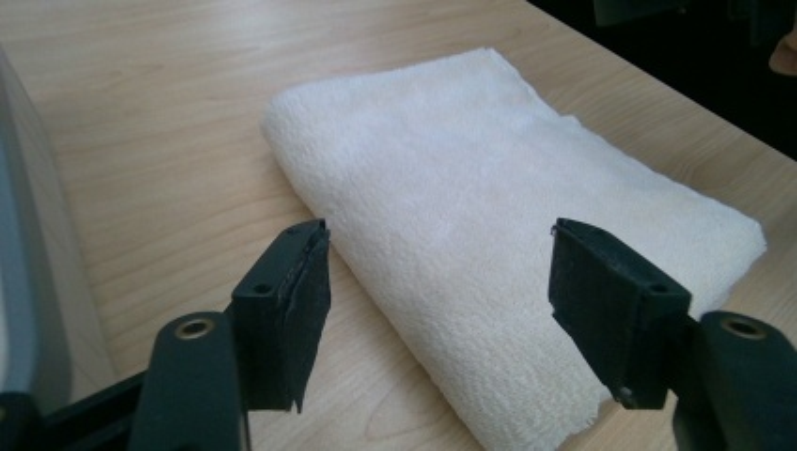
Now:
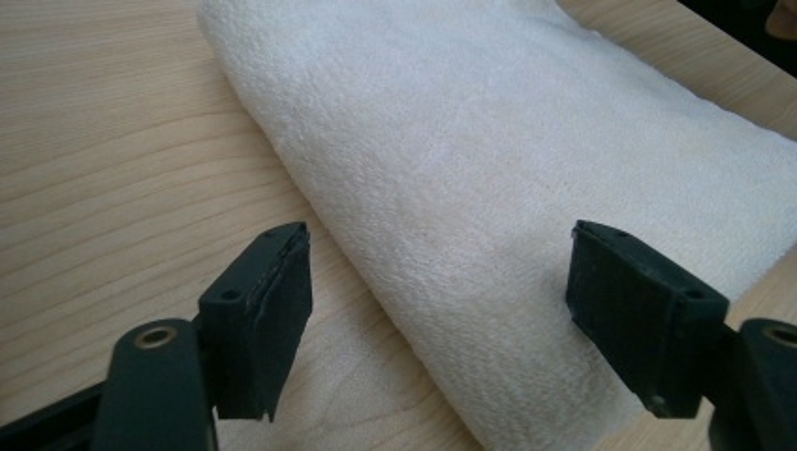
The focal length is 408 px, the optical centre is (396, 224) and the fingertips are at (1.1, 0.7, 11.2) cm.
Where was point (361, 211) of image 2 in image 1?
[390, 275]
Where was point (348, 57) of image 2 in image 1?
[376, 159]
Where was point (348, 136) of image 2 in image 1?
[379, 220]
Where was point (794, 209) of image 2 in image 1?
[722, 263]
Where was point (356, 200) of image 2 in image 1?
[386, 267]
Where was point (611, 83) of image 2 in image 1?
[580, 166]
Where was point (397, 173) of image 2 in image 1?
[416, 248]
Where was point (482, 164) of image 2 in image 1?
[477, 238]
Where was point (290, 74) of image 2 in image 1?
[334, 173]
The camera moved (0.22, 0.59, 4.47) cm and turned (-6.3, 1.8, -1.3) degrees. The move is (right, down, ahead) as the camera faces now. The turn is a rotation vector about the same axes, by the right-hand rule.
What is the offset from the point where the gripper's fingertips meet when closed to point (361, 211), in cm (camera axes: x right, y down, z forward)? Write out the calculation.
Same point in image 1: (390, 275)
Lens distortion: small
Corrected for the turn = (390, 275) rotated by (6.3, -1.8, 1.3) degrees = (377, 230)
Shift in y = 230 − 211 = 19 px
Pixels from centre = 230 − 224 = 6 px
Depth = (focal length × move down − pixels from centre × move ahead) / shift = (408 × 0.59 − 6 × 4.47) / 19 = (240.72 − 26.82) / 19 = 213.9 / 19 = 11.3 cm
Right of the camera = (x − centre x) × depth / focal length = (361 − 396) × 11.3 / 408 = -1.0 cm
Down from the camera = (y − centre y) × depth / focal length = (211 − 224) × 11.3 / 408 = -0.4 cm
From the fingertips = (right, down, depth) − fingertips = (-1.0, -0.4, 11.3) − (1.1, 0.7, 11.2) = (-2.1, -1.1, 0.1) cm
Between the fingers? maybe
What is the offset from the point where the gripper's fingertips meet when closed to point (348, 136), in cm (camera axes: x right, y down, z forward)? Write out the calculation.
Same point in image 1: (379, 220)
Lens distortion: small
Corrected for the turn = (379, 220) rotated by (6.3, -1.8, 1.3) degrees = (367, 174)
Shift in y = 174 − 136 = 38 px
Pixels from centre = 174 − 224 = -50 px
Depth = (focal length × move down − pixels from centre × move ahead) / shift = (408 × 0.59 − (-50) × 4.47) / 38 = (240.72 − (-223.5)) / 38 = 464.22 / 38 = 12.2 cm
Right of the camera = (x − centre x) × depth / focal length = (348 − 396) × 12.2 / 408 = -1.4 cm
Down from the camera = (y − centre y) × depth / focal length = (136 − 224) × 12.2 / 408 = -2.6 cm
From the fingertips = (right, down, depth) − fingertips = (-1.4, -2.6, 12.2) − (1.1, 0.7, 11.2) = (-2.5, -3.3, 1.0) cm
Between the fingers? no
